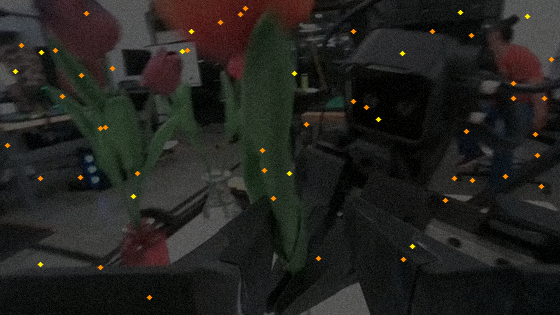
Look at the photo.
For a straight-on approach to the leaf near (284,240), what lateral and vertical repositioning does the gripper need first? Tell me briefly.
Correction is 9 mm left and 5 mm down.

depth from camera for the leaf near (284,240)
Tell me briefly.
Approximately 99 mm.

